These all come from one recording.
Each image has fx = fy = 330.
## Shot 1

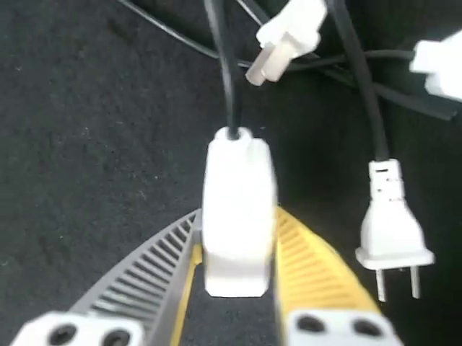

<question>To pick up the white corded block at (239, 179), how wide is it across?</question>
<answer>2.2 cm</answer>
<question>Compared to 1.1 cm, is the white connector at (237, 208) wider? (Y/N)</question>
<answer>Y</answer>
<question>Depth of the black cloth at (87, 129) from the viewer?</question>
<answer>14.3 cm</answer>
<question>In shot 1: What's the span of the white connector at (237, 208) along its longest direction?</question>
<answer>5.7 cm</answer>
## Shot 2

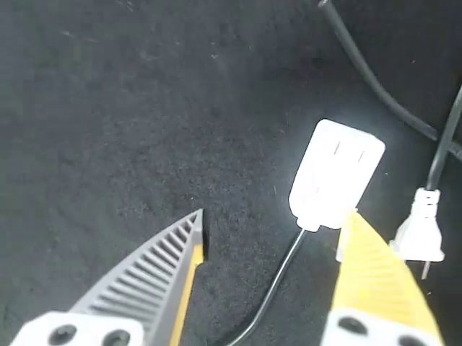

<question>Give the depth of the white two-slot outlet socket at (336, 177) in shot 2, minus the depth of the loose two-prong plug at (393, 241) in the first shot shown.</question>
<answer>4.0 cm</answer>
